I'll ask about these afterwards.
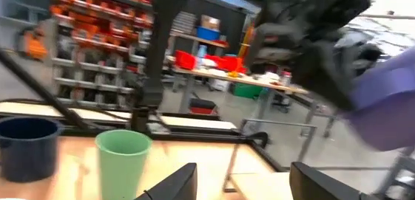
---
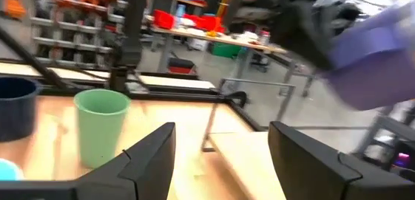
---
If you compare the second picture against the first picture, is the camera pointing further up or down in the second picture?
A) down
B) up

A

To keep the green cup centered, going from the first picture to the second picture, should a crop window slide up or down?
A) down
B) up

B

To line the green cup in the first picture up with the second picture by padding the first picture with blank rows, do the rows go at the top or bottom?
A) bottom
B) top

A

